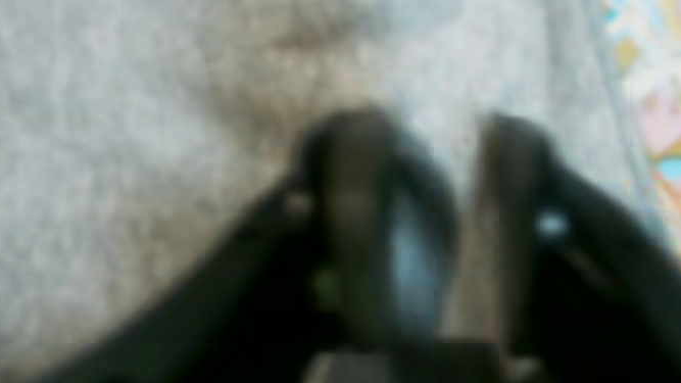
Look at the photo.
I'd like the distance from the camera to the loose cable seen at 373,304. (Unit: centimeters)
can't see any loose cable
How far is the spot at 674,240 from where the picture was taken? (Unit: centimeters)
10.7 centimetres
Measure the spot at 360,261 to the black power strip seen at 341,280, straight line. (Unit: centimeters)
not visible
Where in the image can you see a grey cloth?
37,26
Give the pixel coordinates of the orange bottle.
can't see any orange bottle
